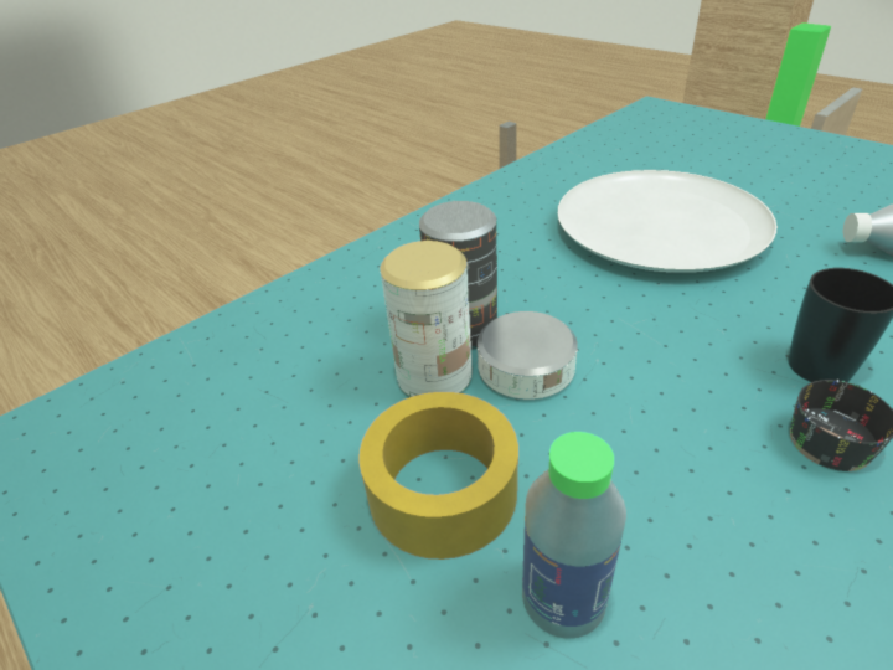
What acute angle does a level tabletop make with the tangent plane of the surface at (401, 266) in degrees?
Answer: 0°
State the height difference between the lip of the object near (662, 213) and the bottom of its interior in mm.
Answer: 16 millimeters
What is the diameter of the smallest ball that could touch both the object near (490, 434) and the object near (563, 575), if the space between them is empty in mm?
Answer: 31 millimeters
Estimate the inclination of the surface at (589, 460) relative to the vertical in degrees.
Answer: 90°
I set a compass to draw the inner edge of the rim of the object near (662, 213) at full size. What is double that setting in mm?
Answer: 237 millimeters
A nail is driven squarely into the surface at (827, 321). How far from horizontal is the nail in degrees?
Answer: 2°
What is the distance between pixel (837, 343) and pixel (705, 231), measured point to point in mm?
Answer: 258 millimeters
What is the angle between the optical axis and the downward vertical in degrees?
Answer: 51°
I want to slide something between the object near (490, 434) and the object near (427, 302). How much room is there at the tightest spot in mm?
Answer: 34 millimeters
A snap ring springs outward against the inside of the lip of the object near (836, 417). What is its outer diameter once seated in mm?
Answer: 60 millimeters
